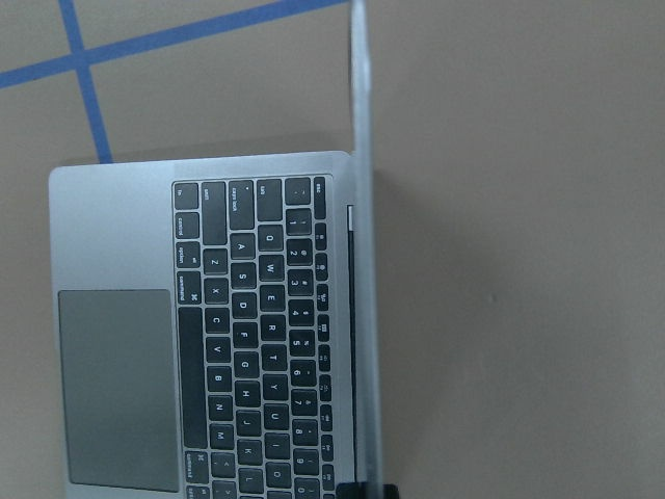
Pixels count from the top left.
### Camera-to-spot at (x=195, y=430) range?
Around 315 millimetres

### Work out how far the spot at (x=467, y=247) is from the camera's viewpoint.
Around 314 millimetres

### Guess how far the spot at (x=345, y=37) is from the lens.
Around 303 millimetres

### In this picture, how far from the camera is the spot at (x=419, y=152)?
Around 308 millimetres

### Depth to the spot at (x=429, y=422), please.
Around 336 millimetres

